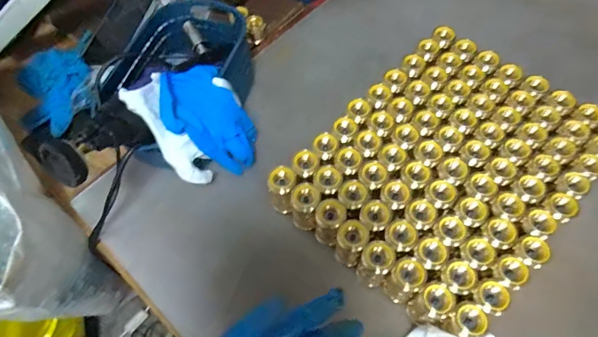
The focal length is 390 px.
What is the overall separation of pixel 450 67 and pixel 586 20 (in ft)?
0.863

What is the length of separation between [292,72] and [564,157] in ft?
1.152

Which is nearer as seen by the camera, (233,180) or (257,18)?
(233,180)

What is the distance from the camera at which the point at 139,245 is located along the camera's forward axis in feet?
1.541

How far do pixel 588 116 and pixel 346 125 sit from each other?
0.903 ft

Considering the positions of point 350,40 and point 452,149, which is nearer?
point 452,149

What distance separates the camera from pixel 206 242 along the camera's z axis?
18.51 inches

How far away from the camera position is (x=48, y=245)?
0.425m

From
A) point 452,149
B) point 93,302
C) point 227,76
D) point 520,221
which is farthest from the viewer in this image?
point 93,302

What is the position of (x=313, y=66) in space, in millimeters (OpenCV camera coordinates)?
(20, -147, 555)

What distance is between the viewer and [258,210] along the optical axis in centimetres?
47.4

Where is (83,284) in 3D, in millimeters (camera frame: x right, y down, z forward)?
(-295, 158, 529)

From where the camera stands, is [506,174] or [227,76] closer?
[506,174]

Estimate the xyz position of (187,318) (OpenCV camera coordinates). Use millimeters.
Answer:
(-126, 169, 437)

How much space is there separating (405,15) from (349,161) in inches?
11.38

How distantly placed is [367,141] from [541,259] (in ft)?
0.674

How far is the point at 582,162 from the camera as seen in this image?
41.3 centimetres

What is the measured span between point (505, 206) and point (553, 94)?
0.166 metres

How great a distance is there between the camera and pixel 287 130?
1.697 feet

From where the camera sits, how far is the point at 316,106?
533mm

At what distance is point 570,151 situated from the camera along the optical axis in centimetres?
41.9

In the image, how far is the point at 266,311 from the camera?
0.284m

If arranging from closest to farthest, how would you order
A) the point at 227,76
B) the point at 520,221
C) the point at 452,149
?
the point at 520,221, the point at 452,149, the point at 227,76
